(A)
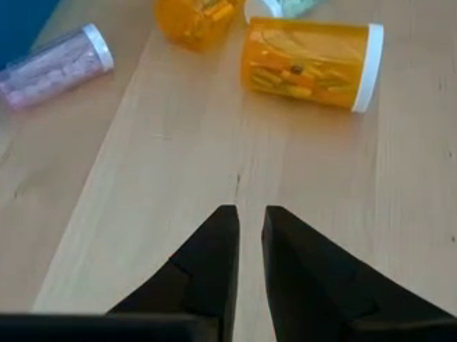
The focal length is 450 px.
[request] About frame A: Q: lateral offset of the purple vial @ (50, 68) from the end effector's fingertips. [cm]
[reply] left by 9.7
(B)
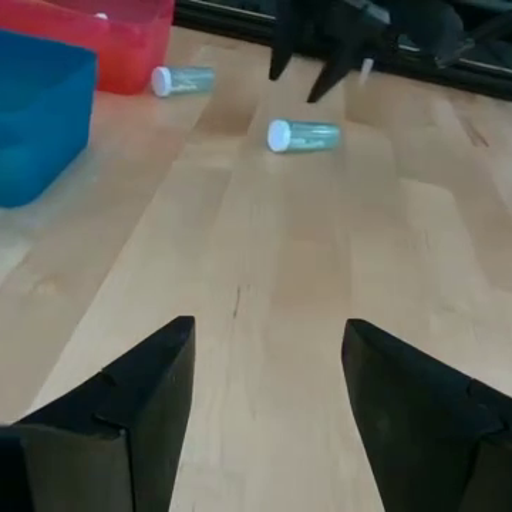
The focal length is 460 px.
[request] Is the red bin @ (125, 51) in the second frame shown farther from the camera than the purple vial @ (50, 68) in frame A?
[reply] Yes.
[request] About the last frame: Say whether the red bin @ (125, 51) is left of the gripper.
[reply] Yes.
